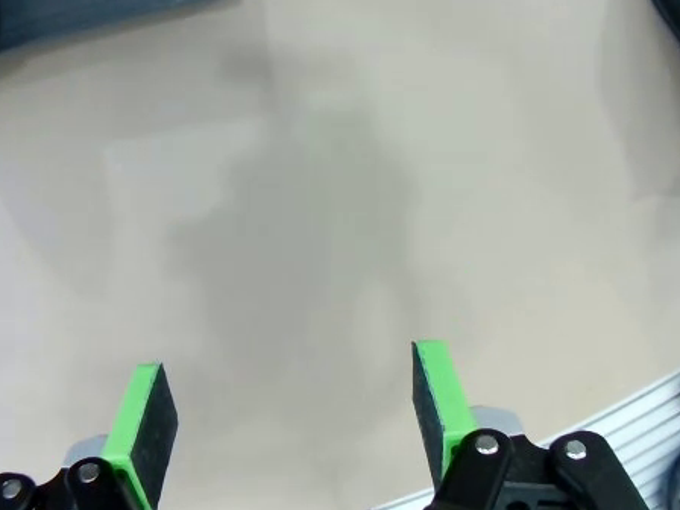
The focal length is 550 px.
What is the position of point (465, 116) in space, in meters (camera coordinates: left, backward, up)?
(-0.082, -0.344, 0.089)

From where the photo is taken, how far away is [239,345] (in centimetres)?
36.5

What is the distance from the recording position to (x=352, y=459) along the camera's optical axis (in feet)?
1.299

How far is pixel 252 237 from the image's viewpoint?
34.8 centimetres

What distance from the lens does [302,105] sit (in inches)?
13.05

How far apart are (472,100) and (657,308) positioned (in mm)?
231

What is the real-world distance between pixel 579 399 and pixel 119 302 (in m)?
0.356

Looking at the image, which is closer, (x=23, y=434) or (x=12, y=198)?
(x=12, y=198)

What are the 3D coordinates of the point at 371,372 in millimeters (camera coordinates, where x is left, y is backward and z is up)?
(-22, -380, -82)

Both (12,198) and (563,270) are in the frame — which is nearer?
(12,198)

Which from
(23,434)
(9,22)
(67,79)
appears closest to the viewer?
(9,22)

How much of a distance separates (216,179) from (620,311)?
31.5cm

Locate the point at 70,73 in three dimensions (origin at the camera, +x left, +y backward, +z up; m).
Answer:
(0.171, -0.309, 0.116)

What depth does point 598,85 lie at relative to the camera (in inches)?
13.70

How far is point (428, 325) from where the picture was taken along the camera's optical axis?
376 mm

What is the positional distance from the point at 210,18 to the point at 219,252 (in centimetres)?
14.9

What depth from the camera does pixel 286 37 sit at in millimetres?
320

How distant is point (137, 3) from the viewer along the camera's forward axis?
24.8 cm

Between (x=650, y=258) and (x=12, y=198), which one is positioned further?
(x=650, y=258)

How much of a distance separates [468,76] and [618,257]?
0.178 metres

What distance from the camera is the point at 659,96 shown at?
13.96 inches

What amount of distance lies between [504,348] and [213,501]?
249 mm

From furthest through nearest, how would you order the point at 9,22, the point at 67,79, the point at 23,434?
the point at 23,434
the point at 67,79
the point at 9,22
